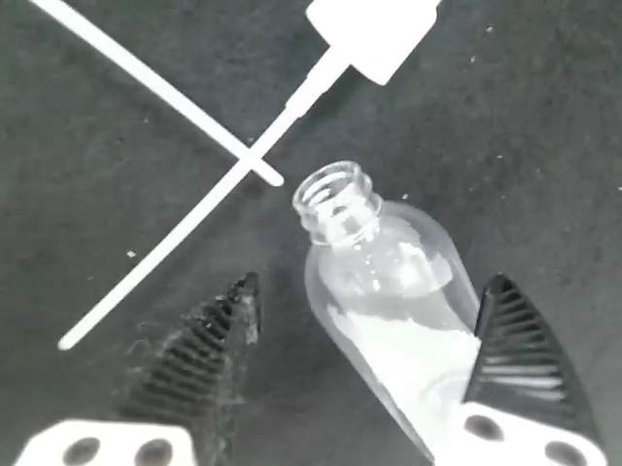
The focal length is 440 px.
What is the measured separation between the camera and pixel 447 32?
11.7 centimetres

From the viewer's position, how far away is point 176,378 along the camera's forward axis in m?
0.090

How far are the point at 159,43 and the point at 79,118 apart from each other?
0.027m

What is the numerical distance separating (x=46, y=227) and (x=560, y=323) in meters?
0.193

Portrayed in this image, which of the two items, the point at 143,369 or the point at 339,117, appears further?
the point at 339,117

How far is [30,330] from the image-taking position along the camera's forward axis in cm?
13.1

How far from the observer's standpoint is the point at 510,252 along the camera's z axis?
160 mm

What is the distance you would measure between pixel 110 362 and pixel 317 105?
105 mm

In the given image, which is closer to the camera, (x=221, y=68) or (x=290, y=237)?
(x=221, y=68)

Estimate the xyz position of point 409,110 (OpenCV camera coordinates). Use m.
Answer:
(0.029, -0.033, 0.125)

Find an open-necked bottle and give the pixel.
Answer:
(389,292)

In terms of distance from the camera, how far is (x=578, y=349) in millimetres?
198

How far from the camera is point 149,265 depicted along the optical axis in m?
0.130

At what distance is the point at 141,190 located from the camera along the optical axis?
119mm

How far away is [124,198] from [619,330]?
0.700 ft

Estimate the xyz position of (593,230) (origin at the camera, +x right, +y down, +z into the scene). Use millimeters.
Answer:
(107, 1, 164)

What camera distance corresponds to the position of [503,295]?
0.109 metres

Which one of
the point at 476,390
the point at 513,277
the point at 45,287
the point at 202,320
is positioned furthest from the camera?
the point at 513,277
